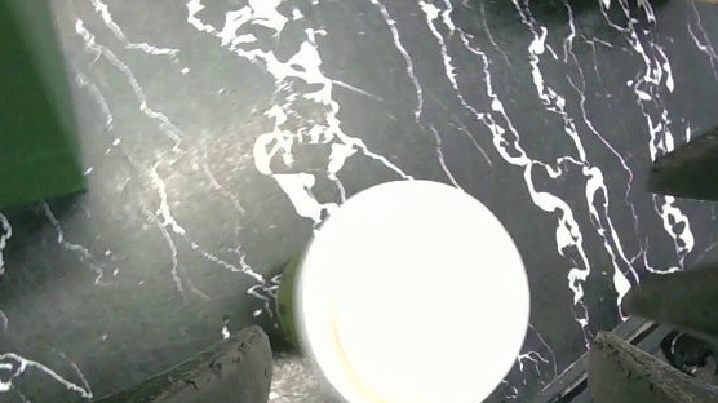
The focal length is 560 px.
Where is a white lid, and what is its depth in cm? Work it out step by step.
Position in the image: (411, 289)
Opposite edges: (341, 205), (485, 397)
Size in the image = √((485 - 341)² + (397 - 205)²) = 240 px
Actual size ≈ 8.6 cm
Distance from the camera = focal length × actual size / size in the image = 560 × 8.6 / 240 = 20.1 cm
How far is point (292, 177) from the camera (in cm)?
29.2
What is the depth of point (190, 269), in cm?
26.7
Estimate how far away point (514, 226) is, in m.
0.359
